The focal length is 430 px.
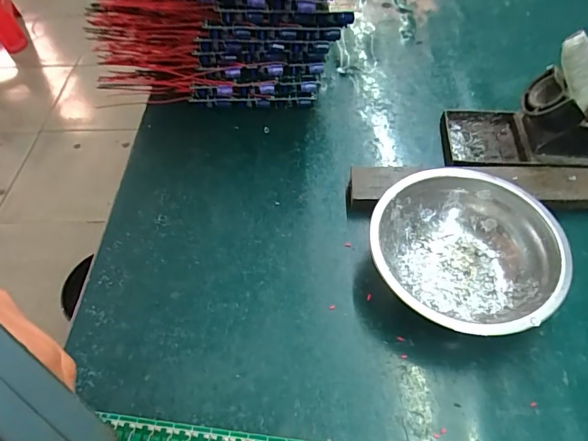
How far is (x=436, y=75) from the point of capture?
45.0 cm

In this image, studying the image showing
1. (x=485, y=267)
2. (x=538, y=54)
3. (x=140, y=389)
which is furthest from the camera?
(x=538, y=54)

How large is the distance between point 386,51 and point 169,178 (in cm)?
28.0

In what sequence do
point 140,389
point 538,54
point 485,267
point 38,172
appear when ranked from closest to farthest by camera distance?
1. point 140,389
2. point 485,267
3. point 538,54
4. point 38,172

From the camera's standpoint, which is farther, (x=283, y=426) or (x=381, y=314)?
(x=381, y=314)

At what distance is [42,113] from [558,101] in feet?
5.09

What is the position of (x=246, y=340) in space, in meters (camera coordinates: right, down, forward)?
(-0.031, 0.081, 0.290)

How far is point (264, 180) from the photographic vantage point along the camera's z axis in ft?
1.23

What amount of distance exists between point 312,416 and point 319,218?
14.9 centimetres

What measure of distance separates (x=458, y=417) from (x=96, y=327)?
24.4 cm

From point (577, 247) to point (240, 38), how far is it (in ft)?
1.06

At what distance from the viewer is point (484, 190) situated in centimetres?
32.1

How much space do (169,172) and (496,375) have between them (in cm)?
29.9

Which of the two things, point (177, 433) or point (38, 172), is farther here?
point (38, 172)

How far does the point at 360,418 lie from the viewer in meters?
0.26

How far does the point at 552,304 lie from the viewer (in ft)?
0.85

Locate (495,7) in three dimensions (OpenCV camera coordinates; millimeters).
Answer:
(255, -268, 536)

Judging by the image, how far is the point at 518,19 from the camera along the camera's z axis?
517mm

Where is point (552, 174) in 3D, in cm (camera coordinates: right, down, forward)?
(21.1, -3.8, 34.5)

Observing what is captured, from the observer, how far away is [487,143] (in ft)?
1.26

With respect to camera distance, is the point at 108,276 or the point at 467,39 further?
the point at 467,39

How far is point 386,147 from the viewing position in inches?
15.53

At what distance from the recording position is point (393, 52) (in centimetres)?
48.0
